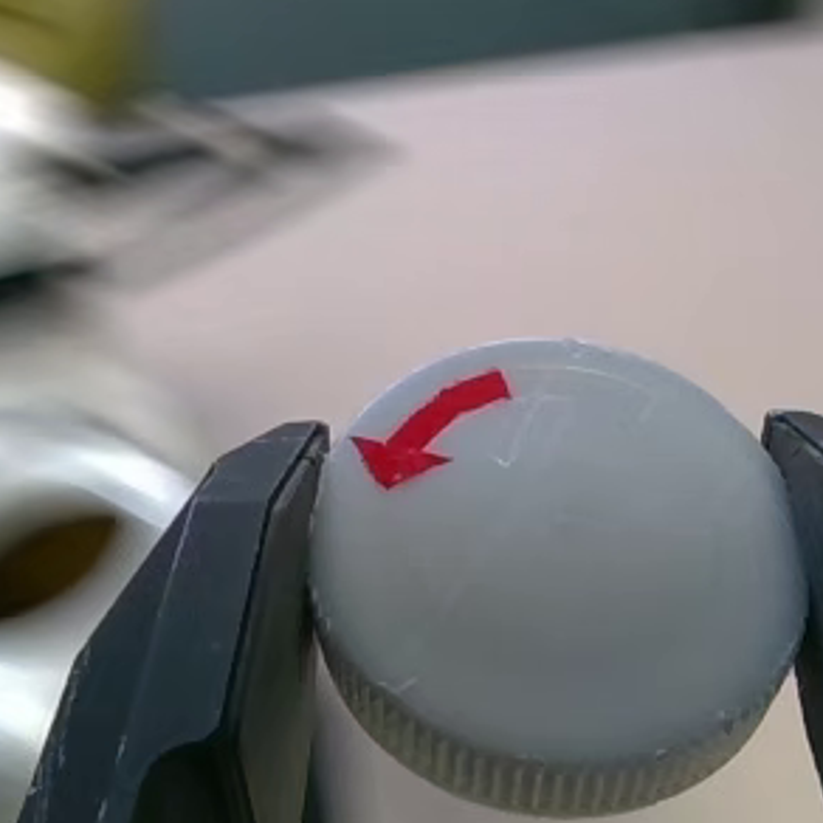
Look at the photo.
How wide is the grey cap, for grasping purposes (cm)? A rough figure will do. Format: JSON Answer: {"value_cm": 5}
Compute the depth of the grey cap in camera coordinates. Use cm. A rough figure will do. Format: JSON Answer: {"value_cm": 11}
